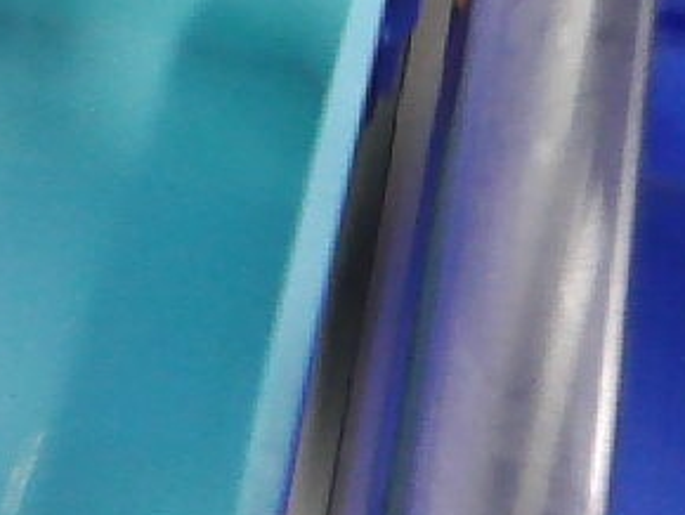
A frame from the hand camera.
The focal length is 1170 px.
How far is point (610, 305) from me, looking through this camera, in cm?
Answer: 23.0
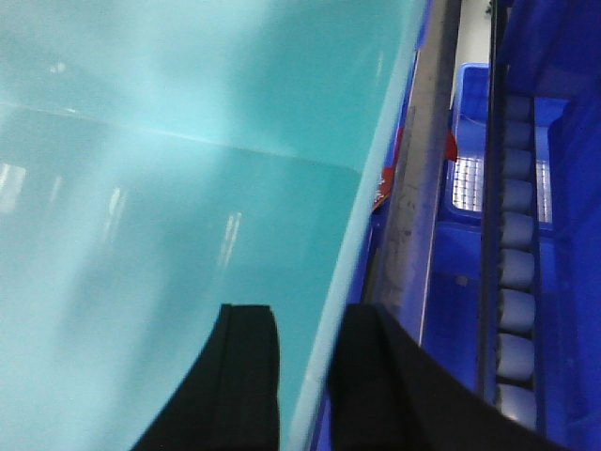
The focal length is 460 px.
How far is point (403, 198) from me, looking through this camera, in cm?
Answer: 35.2
